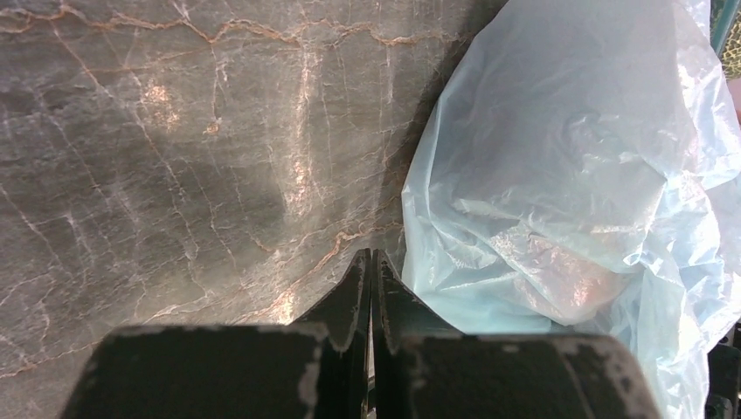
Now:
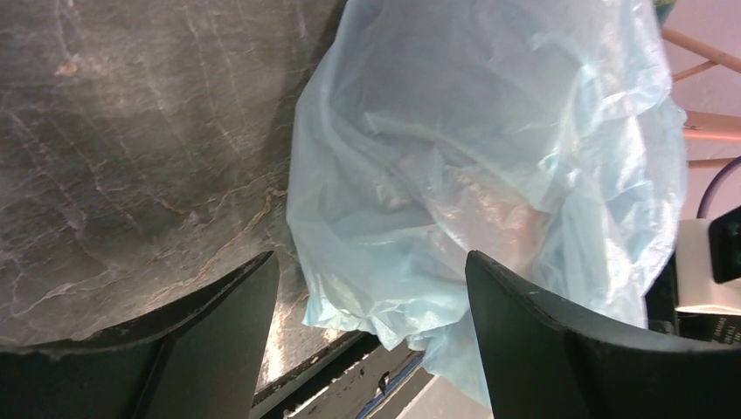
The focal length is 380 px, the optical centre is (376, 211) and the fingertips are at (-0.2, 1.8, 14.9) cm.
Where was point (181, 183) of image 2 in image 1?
[273, 225]
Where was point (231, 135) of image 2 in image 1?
[319, 185]
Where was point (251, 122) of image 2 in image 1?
[336, 174]
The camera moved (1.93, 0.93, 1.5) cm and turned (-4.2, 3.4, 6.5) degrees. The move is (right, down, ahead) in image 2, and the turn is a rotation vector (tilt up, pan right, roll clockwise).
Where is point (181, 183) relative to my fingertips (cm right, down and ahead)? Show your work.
In image 1: (273, 225)
Lens distortion: small
With the camera's turn undone = (273, 225) rotated by (4.2, -3.4, -6.5) degrees = (249, 210)
Shift in x = 249 − 181 = 68 px
Pixels from centre = 249 − 376 = -127 px
Depth = (focal length × move right − pixels from centre × move ahead) / shift = (380 × 1.93 − (-127) × 1.5) / 68 = (733.4 − (-190.5)) / 68 = 923.9 / 68 = 13.6 cm
Right of the camera = (x − centre x) × depth / focal length = (181 − 376) × 13.6 / 380 = -7.0 cm
Down from the camera = (y − centre y) × depth / focal length = (183 − 211) × 13.6 / 380 = -1.0 cm
From the fingertips = (right, down, depth) − fingertips = (-7.0, -1.0, 13.6) − (-0.2, 1.8, 14.9) = (-6.8, -2.8, -1.3) cm
Is that point where the fingertips would close? no
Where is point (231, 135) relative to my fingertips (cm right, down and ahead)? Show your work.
In image 1: (319, 185)
Lens distortion: small
With the camera's turn undone = (319, 185) rotated by (4.2, -3.4, -6.5) degrees = (291, 164)
Shift in x = 291 − 231 = 60 px
Pixels from centre = 291 − 376 = -85 px
Depth = (focal length × move right − pixels from centre × move ahead) / shift = (380 × 1.93 − (-85) × 1.5) / 60 = (733.4 − (-127.5)) / 60 = 860.9 / 60 = 14.3 cm
Right of the camera = (x − centre x) × depth / focal length = (231 − 376) × 14.3 / 380 = -5.5 cm
Down from the camera = (y − centre y) × depth / focal length = (135 − 211) × 14.3 / 380 = -2.9 cm
From the fingertips = (right, down, depth) − fingertips = (-5.5, -2.9, 14.3) − (-0.2, 1.8, 14.9) = (-5.3, -4.7, -0.6) cm
Is that point where the fingertips would close? no
